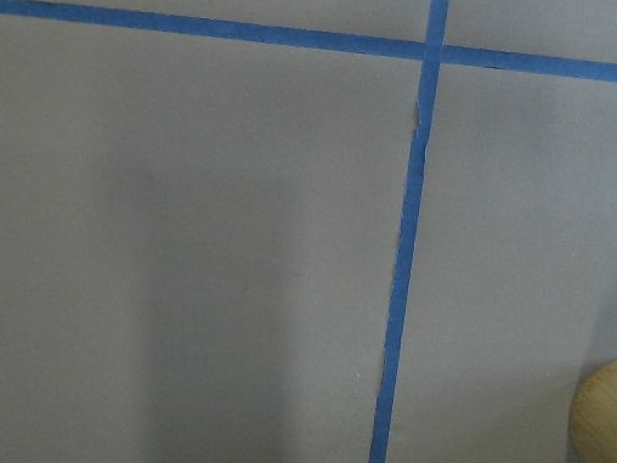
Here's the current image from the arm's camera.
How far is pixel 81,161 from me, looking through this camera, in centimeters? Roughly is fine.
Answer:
34 centimeters
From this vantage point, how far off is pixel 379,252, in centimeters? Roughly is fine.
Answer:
33 centimeters
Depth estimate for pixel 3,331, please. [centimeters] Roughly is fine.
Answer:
36 centimeters
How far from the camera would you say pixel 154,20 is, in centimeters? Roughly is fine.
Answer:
33 centimeters
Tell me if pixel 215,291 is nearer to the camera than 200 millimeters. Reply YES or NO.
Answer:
NO
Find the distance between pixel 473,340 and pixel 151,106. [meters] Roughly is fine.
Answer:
0.24 meters
